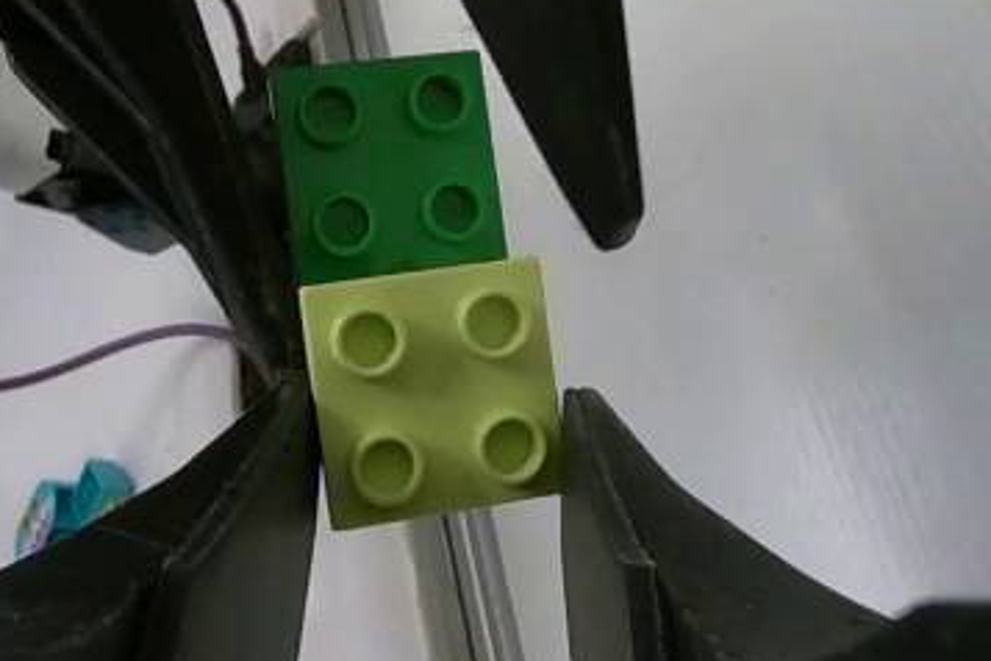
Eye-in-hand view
The camera is separated from the lego @ x=431, y=359 by 0.138 m.
The lego @ x=431, y=359 measures 0.030 m across.
